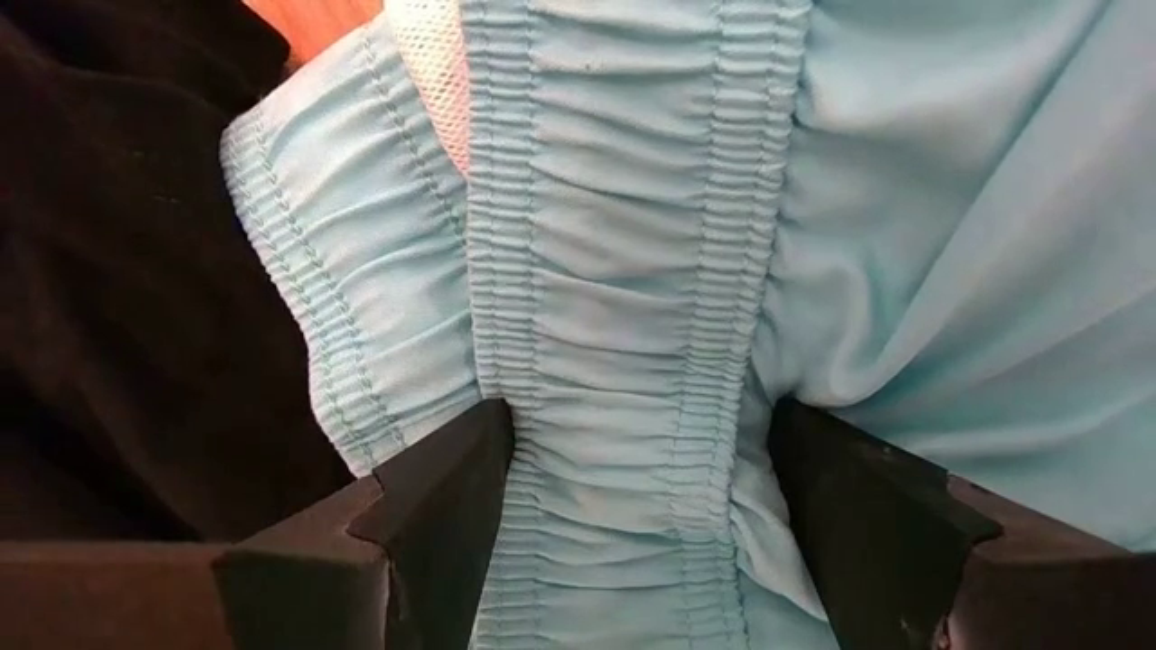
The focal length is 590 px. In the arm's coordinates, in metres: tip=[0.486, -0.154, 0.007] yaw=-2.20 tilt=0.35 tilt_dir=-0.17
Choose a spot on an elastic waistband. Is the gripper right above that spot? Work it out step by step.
Elastic waistband: pixel (615, 472)
Spot straight below the gripper: (638, 427)
Error right in the image ≈ -0.003 m
Error up in the image ≈ -0.006 m
Image right, in the arm's axes = (cos(yaw), sin(yaw)) = (cos(-2.20), sin(-2.20)) = (-0.589, -0.808)
Image up, in the arm's axes = (-sin(yaw), cos(yaw)) = (0.808, -0.589)
Move = error right × image right + error up × image up = -0.003 × (-0.589, -0.808) + (-0.006) × (0.808, -0.589) = (-0.003, 0.006) m
New position = tip + move = (0.486, -0.154) + (-0.003, 0.006) = (0.483, -0.148) m
Length of the move = √((-0.003)² + 0.006²) = 0.007 m
Lined up (within 0.02 m)? 0.007 < 0.02, so yes
